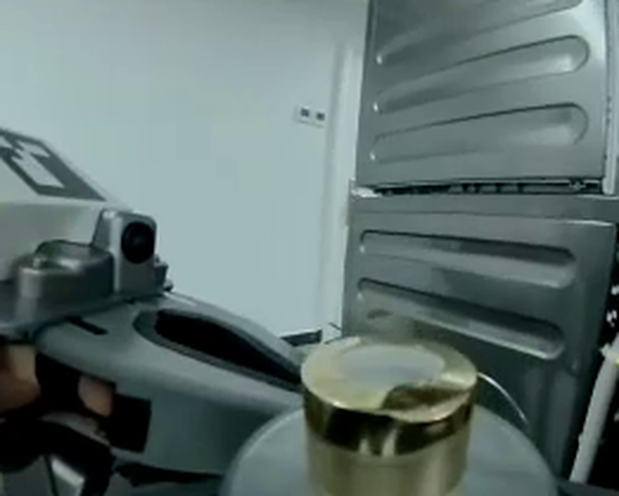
What's the depth of point 311,264 in this frame in m? Roughly is fine. -> 2.4
camera distance: point 307,281 less than point 195,153? Write 1 for yes and 0 for no. -> 0
For this image, determine the depth of point 252,79. Measure in m. Roughly is fine. -> 2.1
From where this photo was taken, how far away is point 240,221 in m? Roughly is fine. -> 2.1
